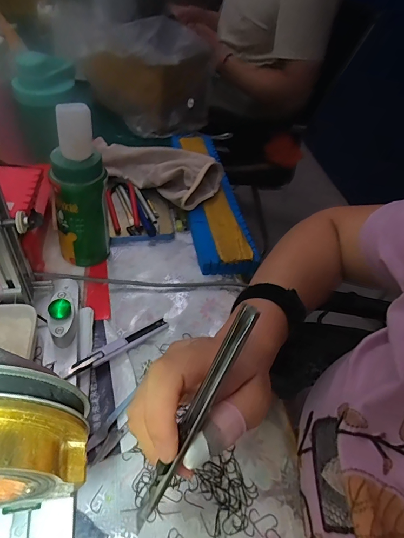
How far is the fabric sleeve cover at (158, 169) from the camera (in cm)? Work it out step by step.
Edge pixels: (94, 145), (222, 178)
Actual span ≈ 22.4 cm
Apparent span = √((222 - 94)² + (178 - 145)²) = 132 px
Focal length ≈ 340 px
Distance from the camera = focal length × actual span / apparent span = 340 × 22.4 / 132 = 57.7 cm
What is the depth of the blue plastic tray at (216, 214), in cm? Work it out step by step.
Edge pixels: (196, 136), (233, 275)
Actual span ≈ 24.1 cm
Apparent span = √((233 - 196)² + (275 - 136)²) = 144 px
Distance from the camera = focal length × actual span / apparent span = 340 × 24.1 / 144 = 56.9 cm
